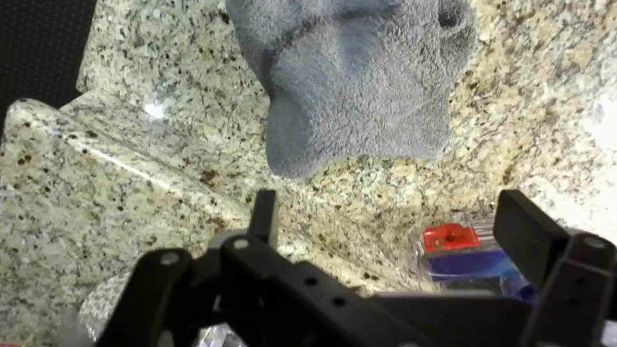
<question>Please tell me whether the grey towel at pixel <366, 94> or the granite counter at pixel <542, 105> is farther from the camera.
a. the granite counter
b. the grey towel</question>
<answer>a</answer>
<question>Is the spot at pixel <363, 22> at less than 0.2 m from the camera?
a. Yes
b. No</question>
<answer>b</answer>
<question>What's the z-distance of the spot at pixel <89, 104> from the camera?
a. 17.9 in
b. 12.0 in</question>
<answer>a</answer>
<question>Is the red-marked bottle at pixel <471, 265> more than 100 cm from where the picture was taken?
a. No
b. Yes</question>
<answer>a</answer>
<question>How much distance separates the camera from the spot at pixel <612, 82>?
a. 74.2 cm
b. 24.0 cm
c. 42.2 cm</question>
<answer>c</answer>
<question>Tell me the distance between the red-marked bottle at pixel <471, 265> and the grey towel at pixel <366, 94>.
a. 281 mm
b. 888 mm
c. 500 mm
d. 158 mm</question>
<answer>a</answer>
